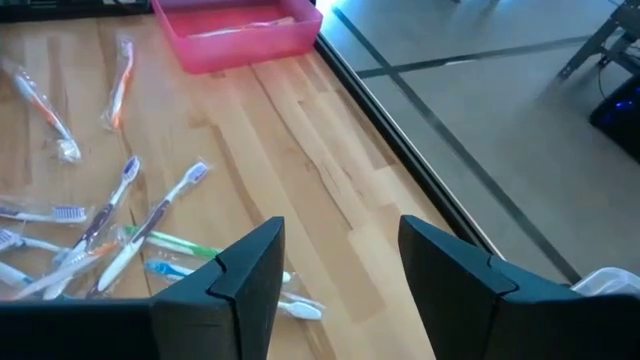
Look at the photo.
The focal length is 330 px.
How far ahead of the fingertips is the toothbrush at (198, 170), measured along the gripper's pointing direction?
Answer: 286 mm
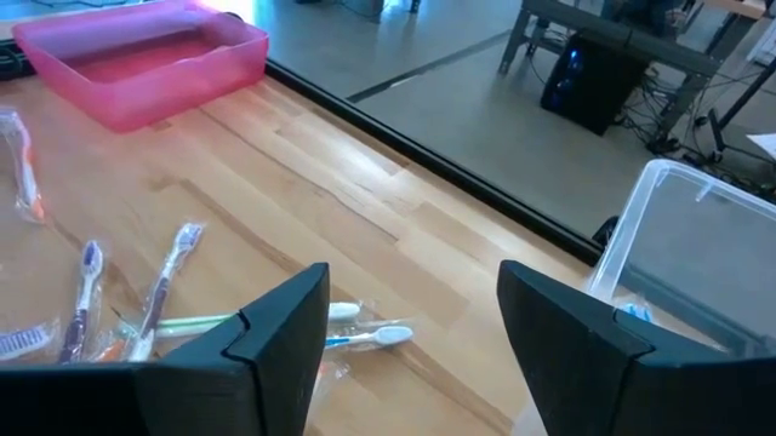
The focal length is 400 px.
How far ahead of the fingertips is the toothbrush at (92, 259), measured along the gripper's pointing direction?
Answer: 199 mm
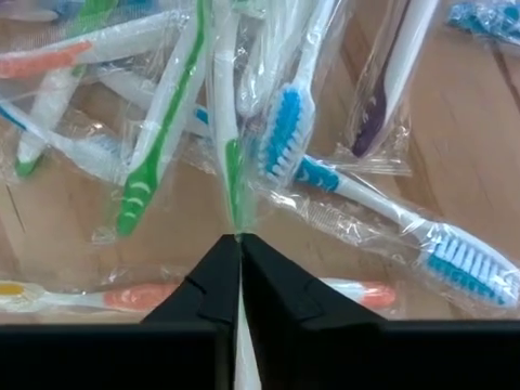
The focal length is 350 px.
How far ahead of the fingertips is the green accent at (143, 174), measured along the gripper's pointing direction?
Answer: 18 mm
